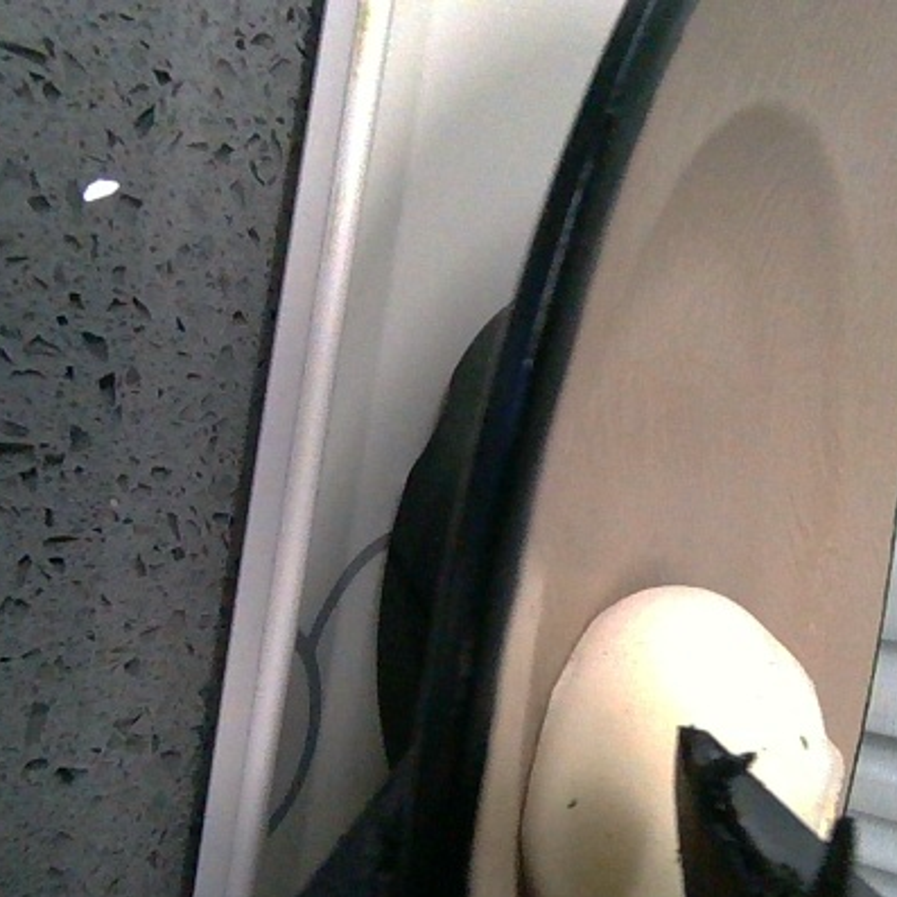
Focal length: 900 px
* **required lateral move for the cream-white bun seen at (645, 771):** right
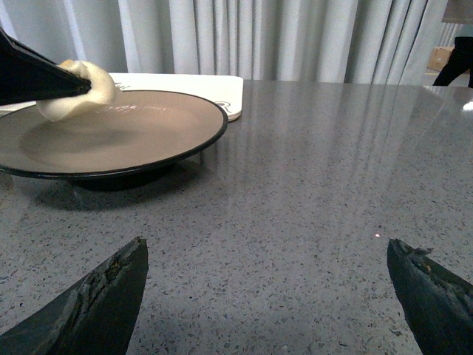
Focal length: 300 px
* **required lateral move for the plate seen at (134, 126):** left
